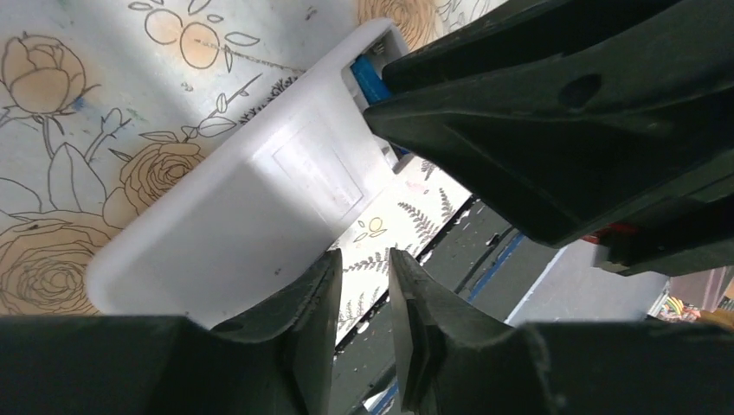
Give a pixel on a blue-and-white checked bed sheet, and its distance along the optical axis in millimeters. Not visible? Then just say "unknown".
unknown

